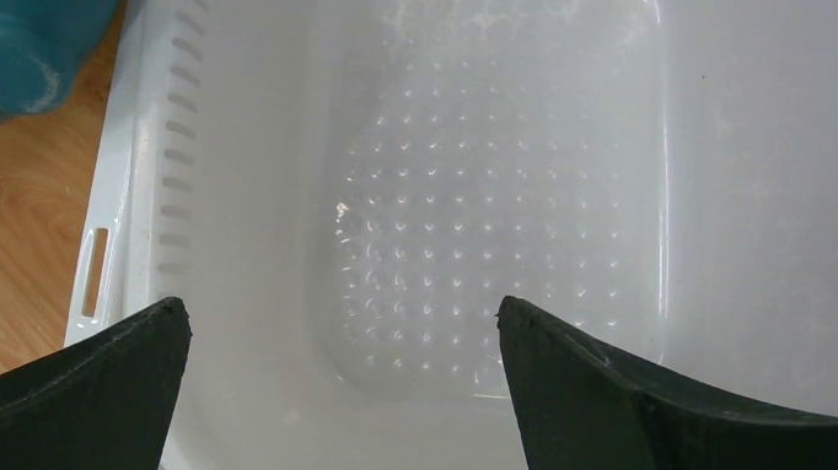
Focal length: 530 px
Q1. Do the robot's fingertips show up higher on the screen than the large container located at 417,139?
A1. No.

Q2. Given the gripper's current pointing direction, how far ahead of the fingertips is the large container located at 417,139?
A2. Approximately 192 mm.

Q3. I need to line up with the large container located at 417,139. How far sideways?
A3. 52 mm to the right, approximately.

